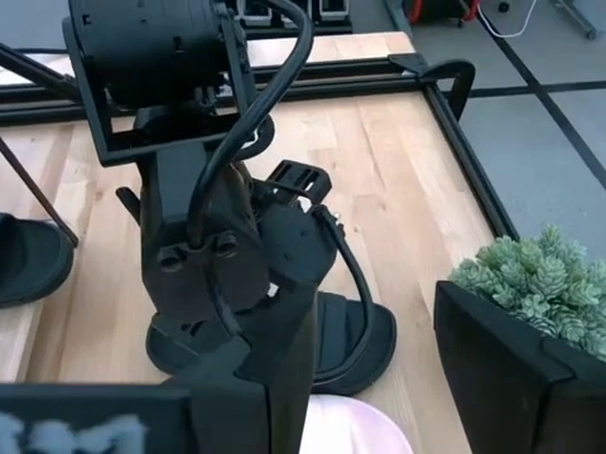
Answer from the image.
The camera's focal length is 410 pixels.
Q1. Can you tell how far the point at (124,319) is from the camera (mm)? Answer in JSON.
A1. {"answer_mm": 440}

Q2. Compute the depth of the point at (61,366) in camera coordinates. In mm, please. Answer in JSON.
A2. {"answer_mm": 414}

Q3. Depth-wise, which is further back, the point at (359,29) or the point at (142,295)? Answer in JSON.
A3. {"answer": "point at (359,29)"}

